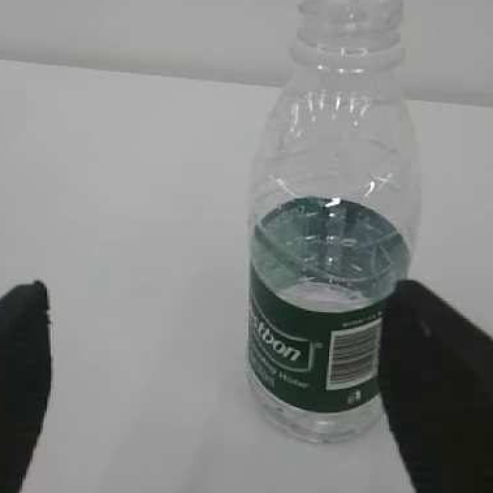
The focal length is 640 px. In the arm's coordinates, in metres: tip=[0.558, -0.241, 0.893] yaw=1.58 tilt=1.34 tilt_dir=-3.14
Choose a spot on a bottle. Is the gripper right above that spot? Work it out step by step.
Bottle: at (333, 234)
Where the gripper would land: below the picture
Offset right in the picture ≈ 0.041 m
Offset up in the picture ≈ 0.067 m
Picture right, in the arm's axes = (cos(yaw), sin(yaw)) = (cos(1.58), sin(1.58)) = (-0.009, 1.000)
Picture up, in the arm's axes = (-sin(yaw), cos(yaw)) = (-1.000, -0.009)
Move = offset right × picture right + offset up × picture up = 0.041 × (-0.009, 1.000) + 0.067 × (-1.000, -0.009) = (-0.067, 0.040) m
Target = tip + move = (0.558, -0.241) + (-0.067, 0.040) = (0.491, -0.201) m
Distance to move = √((-0.067)² + 0.040²) = 0.078 m
Lined up (within 0.02 m)? 0.078 ≥ 0.02, so no
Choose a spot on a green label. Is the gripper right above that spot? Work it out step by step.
Green label: at (325, 349)
Where the gripper would land: below the picture
Offset right in the picture ≈ 0.042 m
Offset up in the picture ≈ 0.056 m
Picture right, in the arm's axes = (cos(yaw), sin(yaw)) = (cos(1.58), sin(1.58)) = (-0.009, 1.000)
Picture up, in the arm's axes = (-sin(yaw), cos(yaw)) = (-1.000, -0.009)
Move = offset right × picture right + offset up × picture up = 0.042 × (-0.009, 1.000) + 0.056 × (-1.000, -0.009) = (-0.056, 0.041) m
Target = tip + move = (0.558, -0.241) + (-0.056, 0.041) = (0.502, -0.200) m
Distance to move = √((-0.056)² + 0.041²) = 0.069 m
Lined up (within 0.02 m)? 0.069 ≥ 0.02, so no
